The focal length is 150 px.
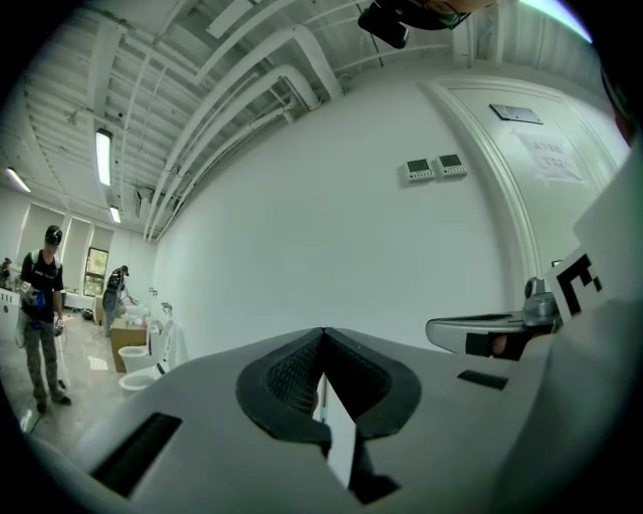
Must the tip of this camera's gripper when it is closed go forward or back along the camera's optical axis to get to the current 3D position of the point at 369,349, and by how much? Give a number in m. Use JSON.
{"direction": "back", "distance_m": 0.037}

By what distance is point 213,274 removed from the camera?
0.93m

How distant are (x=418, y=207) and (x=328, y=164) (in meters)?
0.43

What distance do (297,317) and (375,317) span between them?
274 mm

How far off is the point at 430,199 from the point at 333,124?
67.6 centimetres

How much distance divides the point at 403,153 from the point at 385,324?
597 millimetres

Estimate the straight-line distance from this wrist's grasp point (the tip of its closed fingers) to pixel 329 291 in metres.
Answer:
0.39

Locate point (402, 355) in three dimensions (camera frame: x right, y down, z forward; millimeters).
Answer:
(40, 51, 63)

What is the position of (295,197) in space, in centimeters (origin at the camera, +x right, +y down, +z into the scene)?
(-12.1, -27.0, 66.7)

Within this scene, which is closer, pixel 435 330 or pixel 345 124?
pixel 435 330

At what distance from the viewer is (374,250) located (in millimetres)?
448

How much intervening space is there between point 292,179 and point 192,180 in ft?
5.83

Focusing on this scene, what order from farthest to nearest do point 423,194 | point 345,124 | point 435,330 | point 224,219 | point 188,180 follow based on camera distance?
point 188,180 → point 224,219 → point 345,124 → point 423,194 → point 435,330

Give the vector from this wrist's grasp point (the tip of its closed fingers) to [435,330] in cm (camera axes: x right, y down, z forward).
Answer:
(11.8, 3.1, 2.5)

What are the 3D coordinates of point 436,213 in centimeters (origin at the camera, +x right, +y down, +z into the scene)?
(33.8, -12.5, 37.8)

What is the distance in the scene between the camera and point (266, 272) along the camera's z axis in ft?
2.14

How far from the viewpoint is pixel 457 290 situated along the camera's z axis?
1.031 feet

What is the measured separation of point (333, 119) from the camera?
0.69 metres

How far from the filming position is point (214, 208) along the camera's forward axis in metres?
1.19

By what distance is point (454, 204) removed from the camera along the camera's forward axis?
355 millimetres

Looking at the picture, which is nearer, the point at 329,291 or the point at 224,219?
the point at 329,291

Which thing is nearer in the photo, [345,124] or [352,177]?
[352,177]

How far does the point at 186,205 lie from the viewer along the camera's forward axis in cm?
201.5

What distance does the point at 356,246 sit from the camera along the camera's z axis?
47.9 cm

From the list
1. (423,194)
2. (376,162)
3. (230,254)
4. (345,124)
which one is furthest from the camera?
(230,254)

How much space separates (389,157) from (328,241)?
1.315 ft

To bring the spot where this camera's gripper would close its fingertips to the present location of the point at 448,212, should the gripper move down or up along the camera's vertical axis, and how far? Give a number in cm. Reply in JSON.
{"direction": "up", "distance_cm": 18.1}
